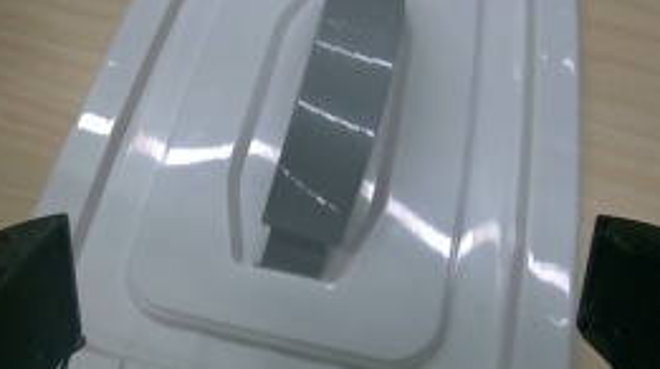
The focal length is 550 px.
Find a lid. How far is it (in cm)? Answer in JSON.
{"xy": [340, 208], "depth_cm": 15.8}
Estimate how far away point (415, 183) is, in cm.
19.0
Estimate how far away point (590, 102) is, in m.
0.202
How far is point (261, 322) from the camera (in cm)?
16.8
